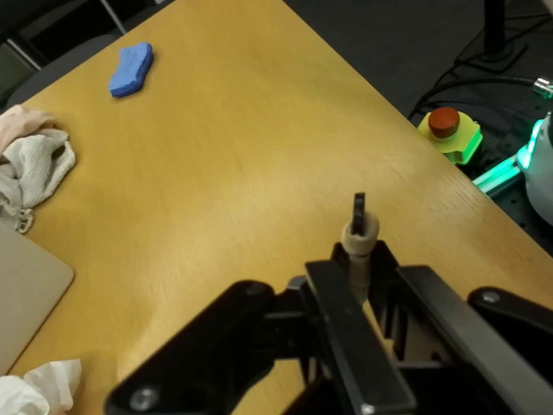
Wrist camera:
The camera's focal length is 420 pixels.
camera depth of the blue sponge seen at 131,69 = 77.5 centimeters.
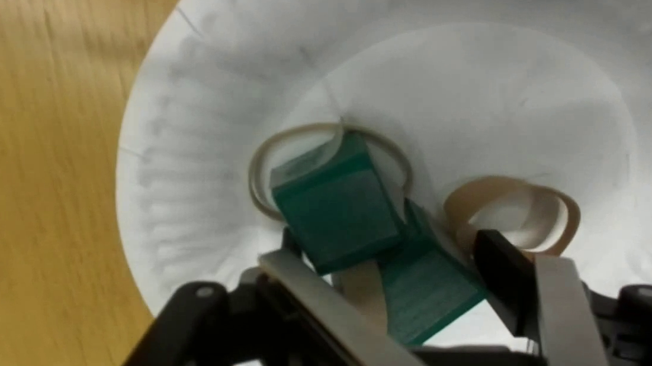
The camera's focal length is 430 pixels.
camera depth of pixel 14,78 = 13.8 centimeters.
